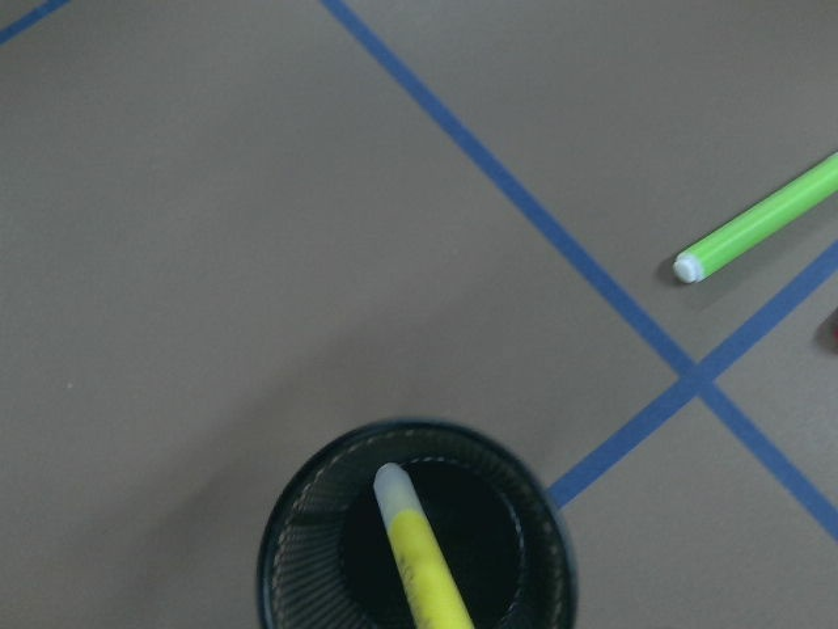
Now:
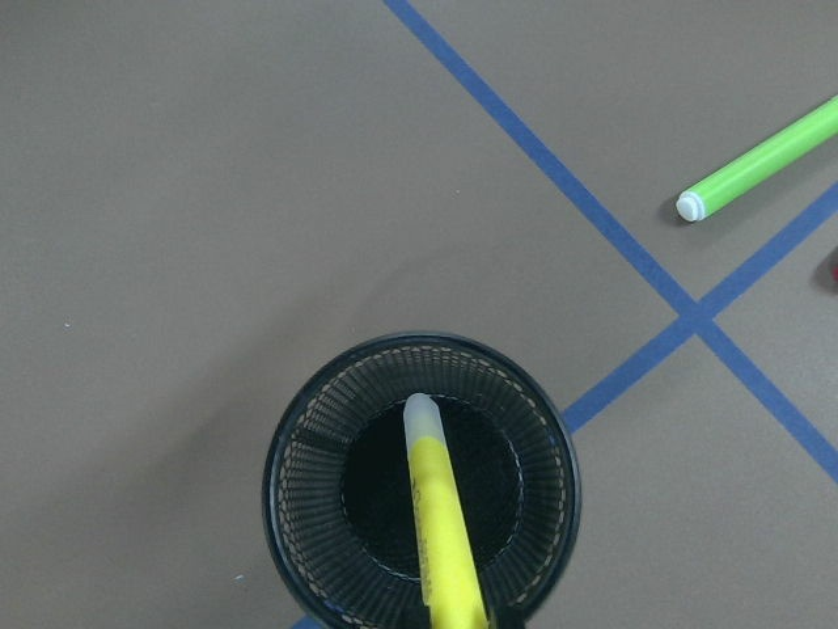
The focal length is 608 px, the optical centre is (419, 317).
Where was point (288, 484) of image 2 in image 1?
[283, 568]
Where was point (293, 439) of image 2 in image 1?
[288, 525]
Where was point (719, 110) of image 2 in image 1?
[716, 170]
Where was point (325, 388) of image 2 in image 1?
[319, 473]
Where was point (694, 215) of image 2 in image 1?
[692, 277]
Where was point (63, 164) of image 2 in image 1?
[72, 227]
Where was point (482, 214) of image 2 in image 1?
[482, 275]
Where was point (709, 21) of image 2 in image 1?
[704, 82]
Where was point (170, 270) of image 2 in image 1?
[175, 332]
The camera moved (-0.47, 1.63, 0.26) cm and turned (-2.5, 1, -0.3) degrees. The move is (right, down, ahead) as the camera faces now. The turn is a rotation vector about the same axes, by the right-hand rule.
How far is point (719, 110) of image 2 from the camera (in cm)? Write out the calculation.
Same point in image 1: (716, 170)
Lens distortion: small
With the camera's turn undone = (716, 170) rotated by (2.5, -1, 0.3) degrees = (707, 145)
Disparity in y = 145 - 110 = 35 px
Pixels from centre = 145 - 317 = -172 px
Depth = (focal length · move down - pixels from centre · move ahead) / disparity = (608 · 1.63 - (-172) · 0.26) / 35 = (991.04 - (-44.72)) / 35 = 1035.76 / 35 = 29.6 cm
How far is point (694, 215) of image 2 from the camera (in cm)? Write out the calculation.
Same point in image 1: (692, 277)
Lens distortion: small
With the camera's turn undone = (692, 277) rotated by (2.5, -1, 0.3) degrees = (681, 252)
Disparity in y = 252 - 215 = 37 px
Pixels from centre = 252 - 317 = -65 px
Depth = (focal length · move down - pixels from centre · move ahead) / disparity = (608 · 1.63 - (-65) · 0.26) / 37 = (991.04 - (-16.9)) / 37 = 1007.94 / 37 = 27.2 cm
